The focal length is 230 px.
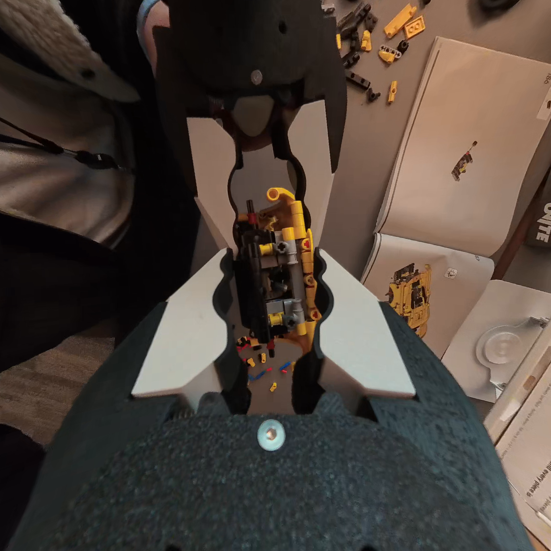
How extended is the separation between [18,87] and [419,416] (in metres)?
0.416

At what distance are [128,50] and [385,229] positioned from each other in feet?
1.206

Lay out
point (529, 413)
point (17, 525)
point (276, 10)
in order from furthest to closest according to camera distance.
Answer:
1. point (529, 413)
2. point (17, 525)
3. point (276, 10)

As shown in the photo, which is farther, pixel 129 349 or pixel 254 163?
pixel 254 163

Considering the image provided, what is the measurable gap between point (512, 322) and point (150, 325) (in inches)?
22.31

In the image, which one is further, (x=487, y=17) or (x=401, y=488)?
(x=487, y=17)

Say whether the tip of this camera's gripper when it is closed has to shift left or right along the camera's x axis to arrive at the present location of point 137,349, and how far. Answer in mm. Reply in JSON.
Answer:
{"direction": "left", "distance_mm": 43}

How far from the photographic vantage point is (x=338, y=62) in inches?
4.90

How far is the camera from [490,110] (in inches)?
12.97

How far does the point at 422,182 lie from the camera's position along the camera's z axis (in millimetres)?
350

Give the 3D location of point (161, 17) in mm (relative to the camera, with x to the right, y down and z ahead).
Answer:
(-71, -161, 145)

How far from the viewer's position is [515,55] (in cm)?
31.5

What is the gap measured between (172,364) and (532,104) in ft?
1.770

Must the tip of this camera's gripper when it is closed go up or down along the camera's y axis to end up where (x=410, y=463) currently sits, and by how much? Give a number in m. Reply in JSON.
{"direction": "down", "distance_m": 0.052}

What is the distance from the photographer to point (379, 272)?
37.3 cm

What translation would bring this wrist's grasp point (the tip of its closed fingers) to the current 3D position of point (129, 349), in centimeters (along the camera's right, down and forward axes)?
(-4.5, 3.8, -7.9)

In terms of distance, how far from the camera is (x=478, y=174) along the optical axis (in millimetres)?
347

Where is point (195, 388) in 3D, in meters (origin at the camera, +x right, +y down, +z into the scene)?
(-0.022, 0.031, 0.064)

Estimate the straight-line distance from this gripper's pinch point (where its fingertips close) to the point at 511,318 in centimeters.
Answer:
49.2

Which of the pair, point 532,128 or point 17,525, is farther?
point 532,128

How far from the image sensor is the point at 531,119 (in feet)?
1.082

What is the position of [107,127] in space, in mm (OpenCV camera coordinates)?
(-247, -218, 340)

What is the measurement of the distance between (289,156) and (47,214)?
32.7 centimetres

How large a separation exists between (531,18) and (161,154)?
53.4 centimetres

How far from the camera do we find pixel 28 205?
262 millimetres

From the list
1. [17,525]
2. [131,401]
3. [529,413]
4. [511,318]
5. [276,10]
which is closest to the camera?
[131,401]

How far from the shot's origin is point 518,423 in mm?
289
